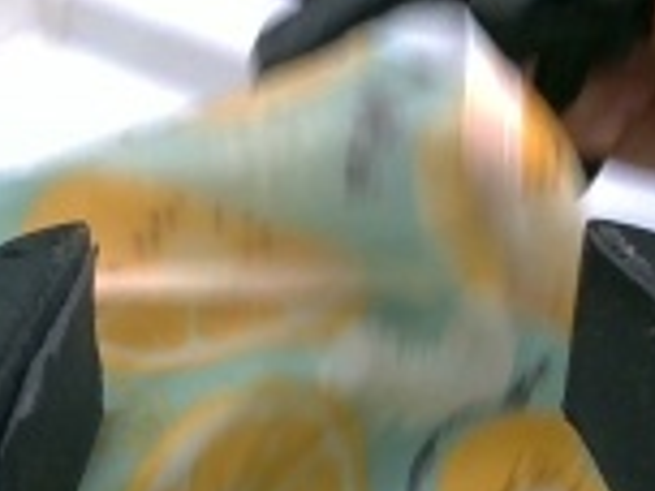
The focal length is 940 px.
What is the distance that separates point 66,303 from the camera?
0.093 m

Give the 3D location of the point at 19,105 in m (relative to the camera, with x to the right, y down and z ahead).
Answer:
(-0.166, -0.075, 0.490)

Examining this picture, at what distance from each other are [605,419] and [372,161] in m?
0.073

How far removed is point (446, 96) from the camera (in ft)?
0.551

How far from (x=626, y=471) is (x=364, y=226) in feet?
0.253

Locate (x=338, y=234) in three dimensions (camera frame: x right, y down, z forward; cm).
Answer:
(0.1, -0.2, 16.6)

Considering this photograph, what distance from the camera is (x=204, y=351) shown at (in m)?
0.153

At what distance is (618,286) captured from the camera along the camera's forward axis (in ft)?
0.332

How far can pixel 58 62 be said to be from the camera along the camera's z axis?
0.533m

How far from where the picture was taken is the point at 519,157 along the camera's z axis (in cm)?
17.0

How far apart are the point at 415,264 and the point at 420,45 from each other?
1.56 inches

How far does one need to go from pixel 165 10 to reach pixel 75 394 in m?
0.476

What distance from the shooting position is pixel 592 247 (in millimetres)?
111

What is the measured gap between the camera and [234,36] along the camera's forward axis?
20.64 inches

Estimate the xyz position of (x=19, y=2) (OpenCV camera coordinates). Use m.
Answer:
(-0.185, -0.146, 0.543)

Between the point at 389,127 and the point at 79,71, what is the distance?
0.403 metres

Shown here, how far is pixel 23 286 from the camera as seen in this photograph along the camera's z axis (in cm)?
8.8

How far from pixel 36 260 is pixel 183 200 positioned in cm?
6.9
